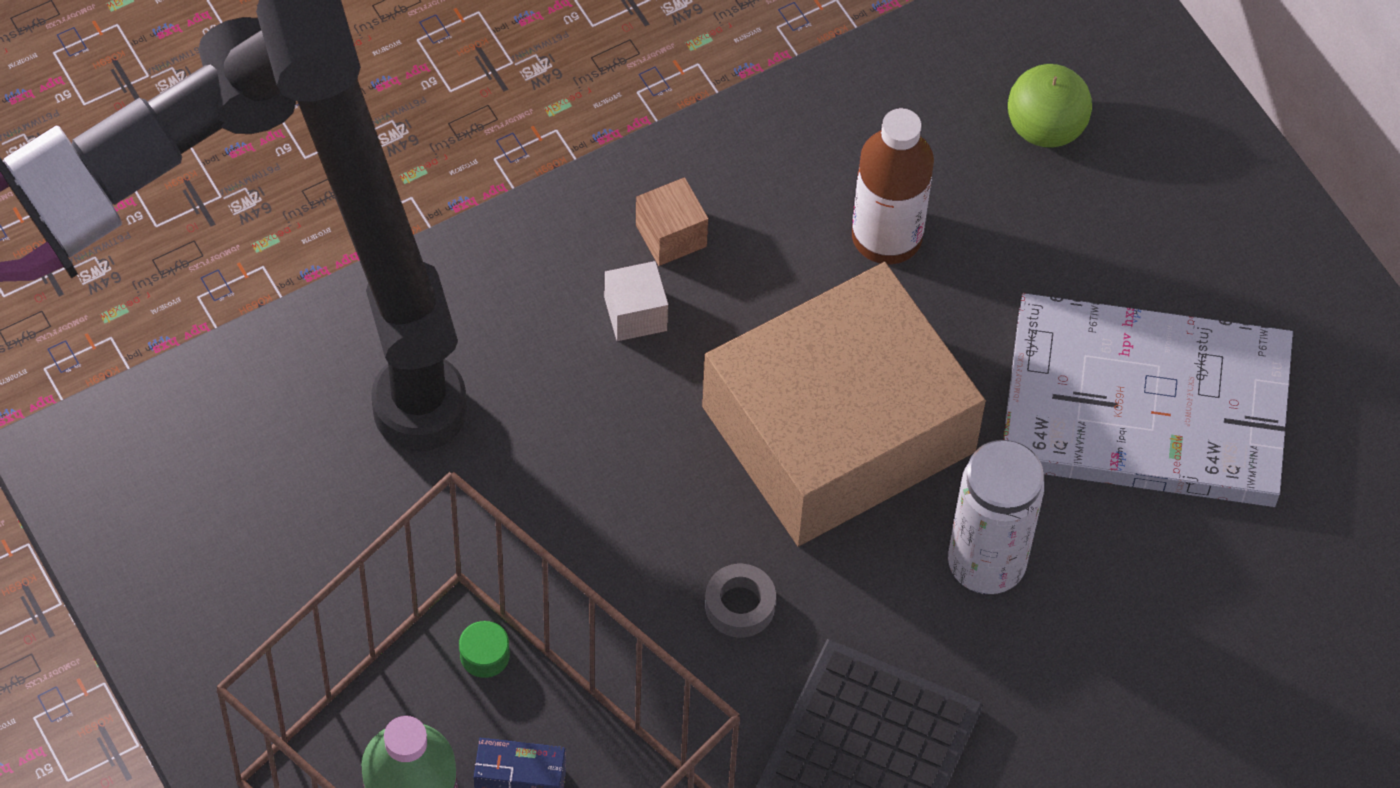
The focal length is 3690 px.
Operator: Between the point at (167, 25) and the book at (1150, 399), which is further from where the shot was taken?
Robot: the point at (167, 25)
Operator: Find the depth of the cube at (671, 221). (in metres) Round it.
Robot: approx. 3.0 m
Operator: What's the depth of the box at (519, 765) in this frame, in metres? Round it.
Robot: approx. 2.8 m
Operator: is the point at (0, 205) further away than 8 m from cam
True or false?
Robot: false
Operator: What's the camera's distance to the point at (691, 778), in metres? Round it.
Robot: approx. 2.6 m
